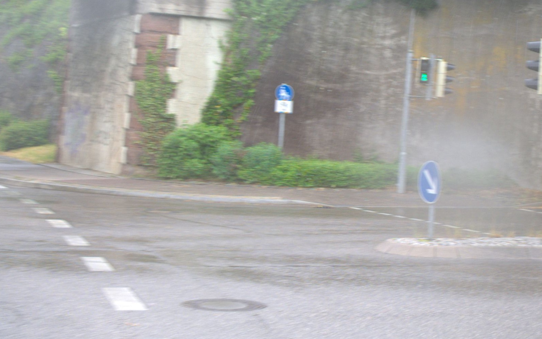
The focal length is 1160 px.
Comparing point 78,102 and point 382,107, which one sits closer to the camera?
point 382,107

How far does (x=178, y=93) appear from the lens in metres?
31.3

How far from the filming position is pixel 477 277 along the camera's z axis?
1414cm

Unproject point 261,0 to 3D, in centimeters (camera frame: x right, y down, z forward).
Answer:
(-27, -458, 3171)

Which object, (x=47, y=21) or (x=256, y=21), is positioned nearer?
(x=256, y=21)

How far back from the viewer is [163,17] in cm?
3112

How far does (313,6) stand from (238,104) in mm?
3271

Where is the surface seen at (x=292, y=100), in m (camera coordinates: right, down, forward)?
(0.52, -1.68, 28.35)

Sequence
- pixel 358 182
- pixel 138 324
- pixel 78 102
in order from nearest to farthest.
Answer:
pixel 138 324 < pixel 358 182 < pixel 78 102

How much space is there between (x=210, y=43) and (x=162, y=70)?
155cm

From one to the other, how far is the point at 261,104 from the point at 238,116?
2.60 ft

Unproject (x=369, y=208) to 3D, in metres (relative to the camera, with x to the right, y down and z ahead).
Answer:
(2.16, 0.85, 25.37)

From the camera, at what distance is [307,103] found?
100 ft

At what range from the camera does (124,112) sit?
33137 millimetres

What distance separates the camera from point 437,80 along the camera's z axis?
26047mm

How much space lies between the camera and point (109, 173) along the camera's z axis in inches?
1304

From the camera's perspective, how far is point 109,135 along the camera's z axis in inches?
1350

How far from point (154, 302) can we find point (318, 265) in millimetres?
3805

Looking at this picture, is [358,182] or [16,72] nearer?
[358,182]

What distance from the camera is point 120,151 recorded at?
3309cm

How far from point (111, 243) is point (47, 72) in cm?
3257

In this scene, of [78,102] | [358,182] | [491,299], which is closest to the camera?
[491,299]

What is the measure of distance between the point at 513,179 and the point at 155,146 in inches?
373
